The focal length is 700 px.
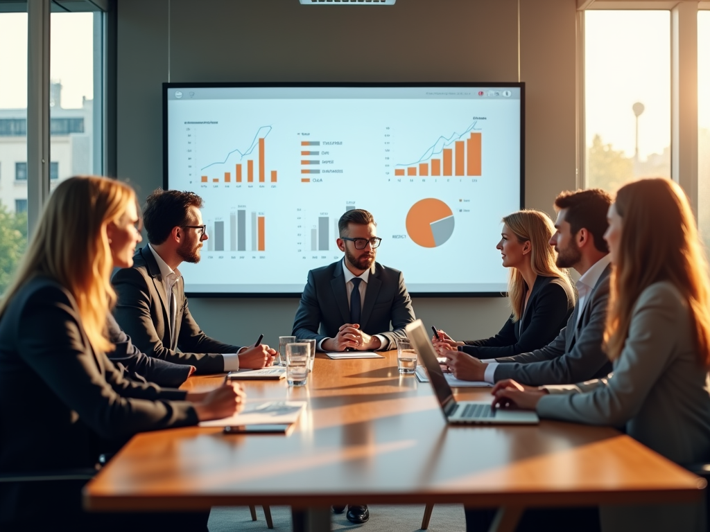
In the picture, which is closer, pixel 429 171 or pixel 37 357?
pixel 37 357

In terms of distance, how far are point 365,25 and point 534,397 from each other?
12.1 ft

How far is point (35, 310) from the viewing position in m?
1.73

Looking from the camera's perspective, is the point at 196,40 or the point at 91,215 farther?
the point at 196,40

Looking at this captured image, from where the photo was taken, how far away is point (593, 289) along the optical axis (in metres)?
2.58

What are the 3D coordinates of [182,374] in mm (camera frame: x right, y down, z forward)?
(-642, 404, 2590)

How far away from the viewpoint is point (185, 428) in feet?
5.93

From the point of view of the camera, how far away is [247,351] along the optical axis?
290cm

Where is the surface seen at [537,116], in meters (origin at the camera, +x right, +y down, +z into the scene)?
(1.32, -1.09, 5.04)

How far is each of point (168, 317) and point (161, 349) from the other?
0.29m

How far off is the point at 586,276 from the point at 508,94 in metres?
2.64

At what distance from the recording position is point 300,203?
5.02 metres

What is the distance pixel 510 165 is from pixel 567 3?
1250mm

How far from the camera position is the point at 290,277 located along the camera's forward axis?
501 cm

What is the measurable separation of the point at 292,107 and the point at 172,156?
3.03 ft

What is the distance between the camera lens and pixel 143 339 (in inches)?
115

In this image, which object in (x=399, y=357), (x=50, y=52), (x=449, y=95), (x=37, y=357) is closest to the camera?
(x=37, y=357)

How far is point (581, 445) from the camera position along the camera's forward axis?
1.62m

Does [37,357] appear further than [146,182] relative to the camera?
No

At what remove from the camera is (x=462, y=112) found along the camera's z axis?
499 centimetres

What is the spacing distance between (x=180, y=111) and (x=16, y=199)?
1.42 meters

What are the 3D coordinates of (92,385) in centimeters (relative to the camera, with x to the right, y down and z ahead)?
(-64, 29, 170)

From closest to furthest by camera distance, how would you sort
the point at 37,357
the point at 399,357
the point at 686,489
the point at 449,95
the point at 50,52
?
the point at 686,489 < the point at 37,357 < the point at 399,357 < the point at 50,52 < the point at 449,95
